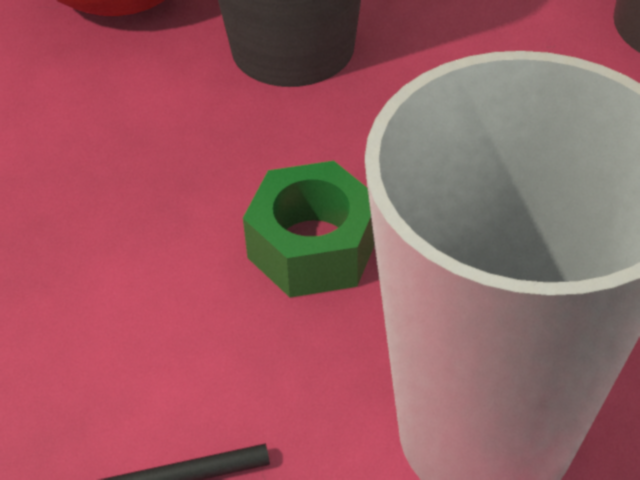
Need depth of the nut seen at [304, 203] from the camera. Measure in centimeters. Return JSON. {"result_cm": 36.4}
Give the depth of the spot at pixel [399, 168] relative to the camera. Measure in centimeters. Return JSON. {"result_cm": 25.4}
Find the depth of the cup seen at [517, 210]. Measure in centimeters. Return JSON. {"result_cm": 28.5}
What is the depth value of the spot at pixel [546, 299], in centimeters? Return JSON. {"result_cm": 20.9}
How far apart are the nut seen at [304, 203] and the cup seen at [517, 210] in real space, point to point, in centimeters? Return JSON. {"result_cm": 9.7}
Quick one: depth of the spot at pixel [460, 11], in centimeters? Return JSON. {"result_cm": 44.3}
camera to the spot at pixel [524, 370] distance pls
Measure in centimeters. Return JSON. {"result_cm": 23.3}
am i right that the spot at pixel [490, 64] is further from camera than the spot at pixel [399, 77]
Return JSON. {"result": false}
